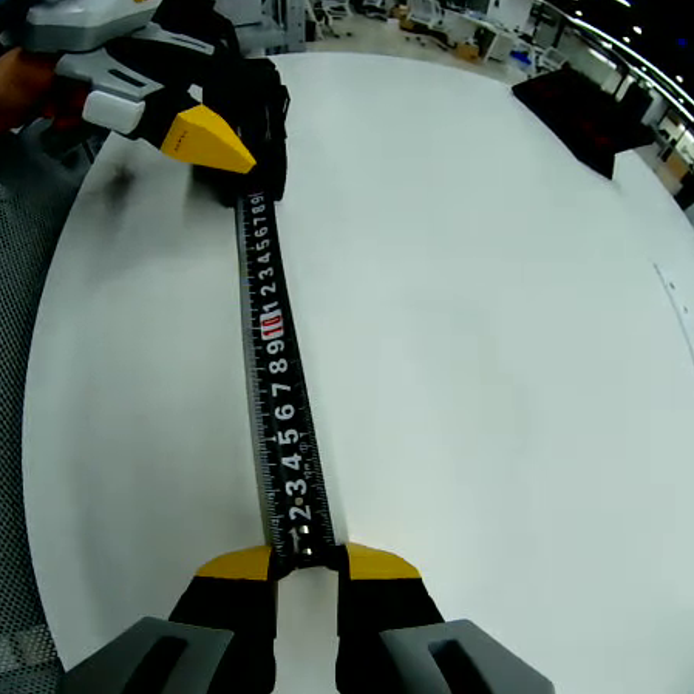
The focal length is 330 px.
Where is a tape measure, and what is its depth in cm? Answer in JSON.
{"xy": [289, 464], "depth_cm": 11.5}
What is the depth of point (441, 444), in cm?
13.6
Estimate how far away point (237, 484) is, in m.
0.131
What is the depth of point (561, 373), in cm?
14.5
